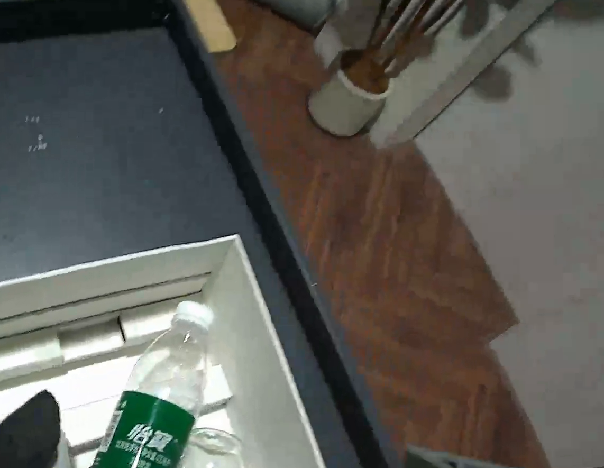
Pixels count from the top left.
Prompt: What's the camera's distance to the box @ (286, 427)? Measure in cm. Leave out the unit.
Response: 36.2

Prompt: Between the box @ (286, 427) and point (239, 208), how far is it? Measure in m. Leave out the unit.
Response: 0.272

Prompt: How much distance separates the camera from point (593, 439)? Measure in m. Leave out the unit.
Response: 1.559

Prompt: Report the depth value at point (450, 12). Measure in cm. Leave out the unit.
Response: 159.1

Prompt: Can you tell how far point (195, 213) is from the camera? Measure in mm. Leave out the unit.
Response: 541

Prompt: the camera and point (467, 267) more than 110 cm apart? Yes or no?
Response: Yes

